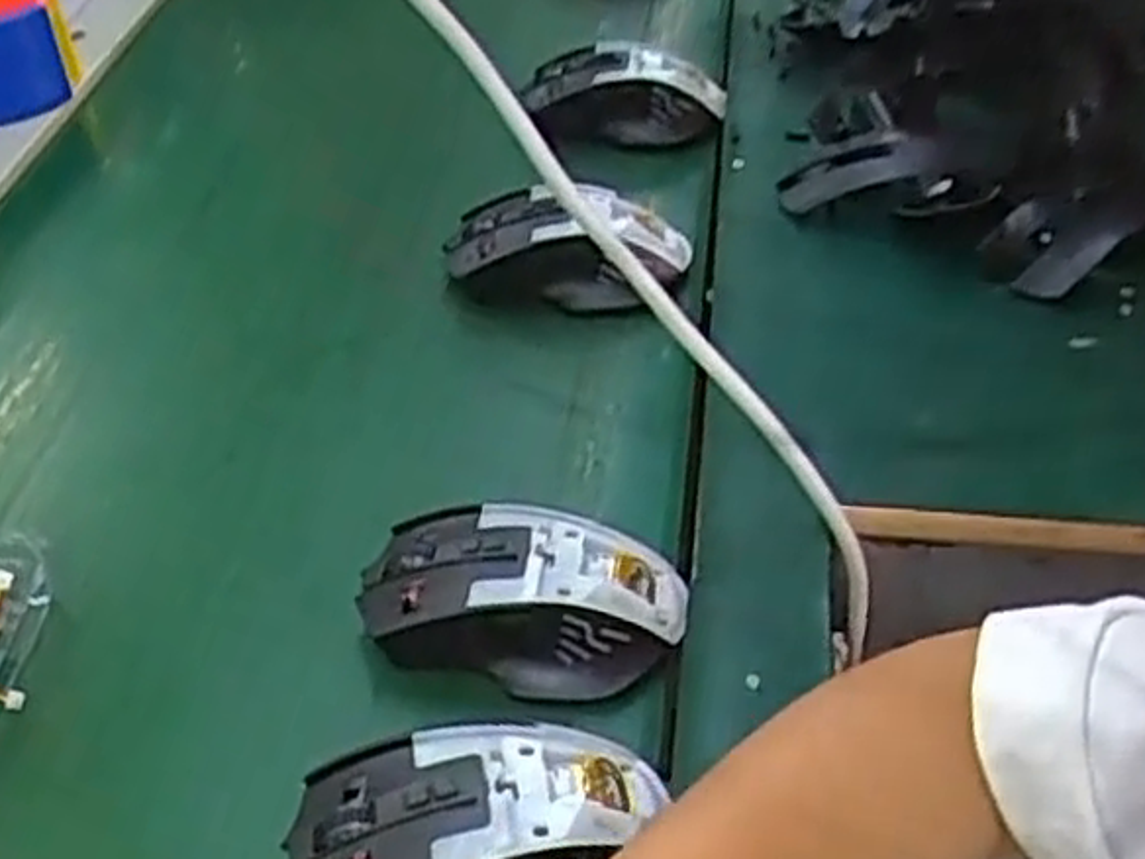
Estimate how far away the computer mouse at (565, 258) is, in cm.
61.4
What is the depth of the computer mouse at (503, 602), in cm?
47.0
